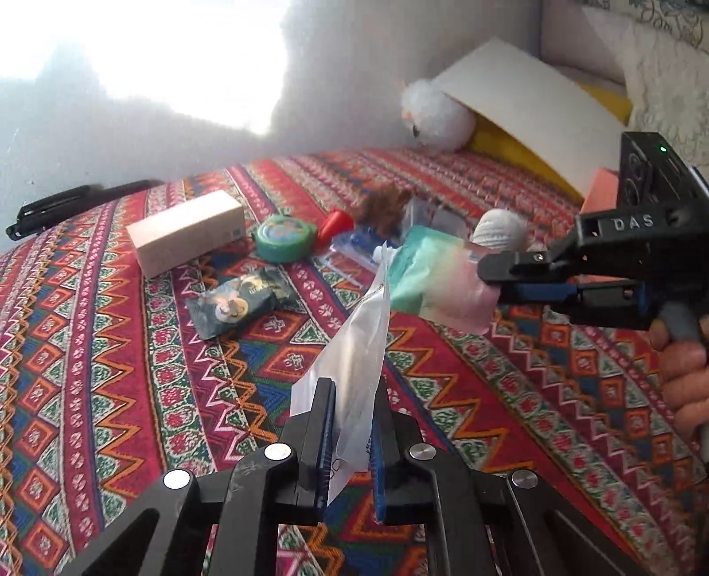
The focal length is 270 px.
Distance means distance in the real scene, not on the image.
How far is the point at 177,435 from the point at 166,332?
88 mm

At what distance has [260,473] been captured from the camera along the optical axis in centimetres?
6.0

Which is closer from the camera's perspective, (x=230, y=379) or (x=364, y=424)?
(x=364, y=424)

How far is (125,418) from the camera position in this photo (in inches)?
4.94

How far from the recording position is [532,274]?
0.457 ft

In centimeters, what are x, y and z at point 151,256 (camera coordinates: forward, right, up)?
(21.6, -19.4, 3.6)

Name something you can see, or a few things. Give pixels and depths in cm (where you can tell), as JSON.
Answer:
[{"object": "orange box", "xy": [603, 190]}, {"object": "clear plastic bag", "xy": [358, 349]}, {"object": "pouch", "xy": [434, 278], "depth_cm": 16.1}, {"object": "beige box", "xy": [185, 230], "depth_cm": 23.2}]

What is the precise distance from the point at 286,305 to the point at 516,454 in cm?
19.4

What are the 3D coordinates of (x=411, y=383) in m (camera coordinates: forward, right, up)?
(0.170, 0.034, -0.056)

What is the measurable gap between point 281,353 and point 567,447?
0.207 m

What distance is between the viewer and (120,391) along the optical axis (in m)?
0.138

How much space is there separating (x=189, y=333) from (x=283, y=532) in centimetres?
15.2

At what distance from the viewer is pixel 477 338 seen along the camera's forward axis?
0.201 meters

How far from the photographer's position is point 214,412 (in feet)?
0.472

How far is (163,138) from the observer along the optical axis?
0.401m

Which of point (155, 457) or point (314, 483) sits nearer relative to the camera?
point (314, 483)

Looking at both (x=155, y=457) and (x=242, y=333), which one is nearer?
(x=155, y=457)

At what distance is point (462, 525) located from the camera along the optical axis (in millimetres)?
42
